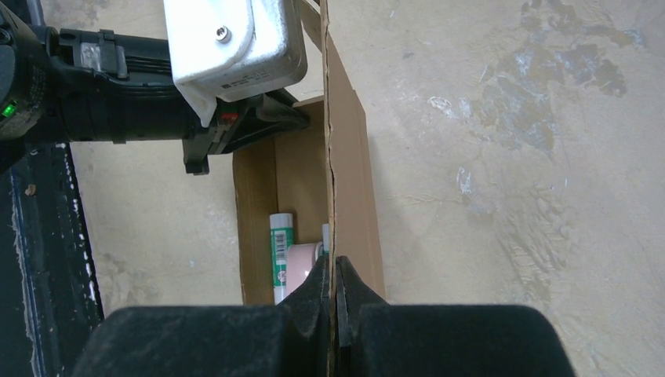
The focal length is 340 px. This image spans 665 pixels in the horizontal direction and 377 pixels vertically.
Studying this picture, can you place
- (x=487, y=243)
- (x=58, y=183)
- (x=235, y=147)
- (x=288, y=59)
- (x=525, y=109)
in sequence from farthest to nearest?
(x=58, y=183), (x=525, y=109), (x=487, y=243), (x=235, y=147), (x=288, y=59)

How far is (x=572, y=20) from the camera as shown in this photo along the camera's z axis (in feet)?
1.06

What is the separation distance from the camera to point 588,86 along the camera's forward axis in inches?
12.07

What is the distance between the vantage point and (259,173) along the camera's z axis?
0.994ft

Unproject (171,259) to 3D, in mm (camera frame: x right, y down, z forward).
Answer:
(-159, 63, 322)

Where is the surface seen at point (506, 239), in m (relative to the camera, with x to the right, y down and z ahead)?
(0.141, 0.039, 0.284)

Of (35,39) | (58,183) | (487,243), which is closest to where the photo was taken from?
(35,39)

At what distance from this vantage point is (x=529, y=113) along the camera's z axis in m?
0.31

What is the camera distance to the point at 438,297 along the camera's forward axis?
11.07 inches

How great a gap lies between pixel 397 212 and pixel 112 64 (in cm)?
22.8

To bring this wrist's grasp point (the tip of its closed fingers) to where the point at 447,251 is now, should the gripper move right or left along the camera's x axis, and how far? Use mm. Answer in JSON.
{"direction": "right", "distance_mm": 94}

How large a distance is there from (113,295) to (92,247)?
0.183 ft

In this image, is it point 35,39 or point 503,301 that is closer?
point 35,39

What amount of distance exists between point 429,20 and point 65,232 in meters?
0.43

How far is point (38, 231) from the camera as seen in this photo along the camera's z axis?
34.4cm

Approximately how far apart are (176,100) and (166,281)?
206 millimetres

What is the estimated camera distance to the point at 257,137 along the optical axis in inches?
10.23

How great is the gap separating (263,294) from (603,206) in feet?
0.96

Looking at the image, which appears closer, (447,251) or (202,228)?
(447,251)

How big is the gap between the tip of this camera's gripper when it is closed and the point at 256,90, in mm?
76

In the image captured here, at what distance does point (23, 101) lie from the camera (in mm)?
137

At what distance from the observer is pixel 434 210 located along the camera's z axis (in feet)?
0.98

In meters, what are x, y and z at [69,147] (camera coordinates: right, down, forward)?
(-0.297, -0.051, 0.370)

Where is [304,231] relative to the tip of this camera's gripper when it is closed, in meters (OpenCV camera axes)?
(-0.028, 0.007, 0.154)

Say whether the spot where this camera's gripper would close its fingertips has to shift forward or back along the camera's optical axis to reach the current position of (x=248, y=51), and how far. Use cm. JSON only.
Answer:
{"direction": "back", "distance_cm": 3.0}

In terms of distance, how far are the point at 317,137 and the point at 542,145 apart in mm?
199

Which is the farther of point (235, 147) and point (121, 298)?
point (121, 298)
